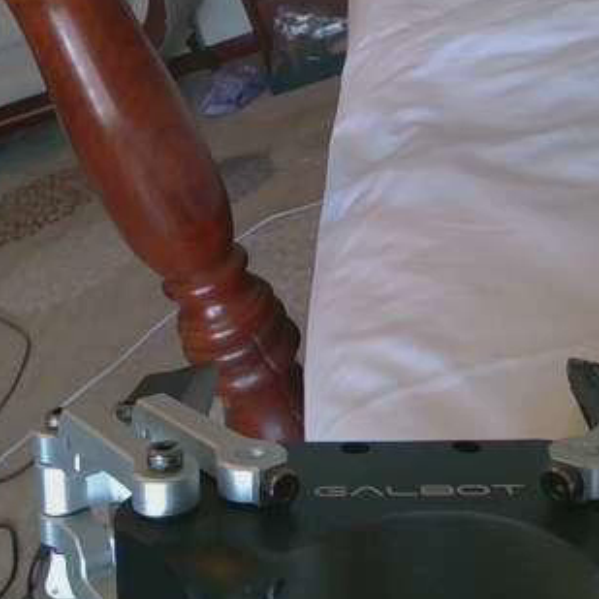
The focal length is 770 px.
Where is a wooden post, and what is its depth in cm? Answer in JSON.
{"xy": [99, 94], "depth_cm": 55.6}
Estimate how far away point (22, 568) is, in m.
1.202
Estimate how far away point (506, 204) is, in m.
0.390
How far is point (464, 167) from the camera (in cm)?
43.9
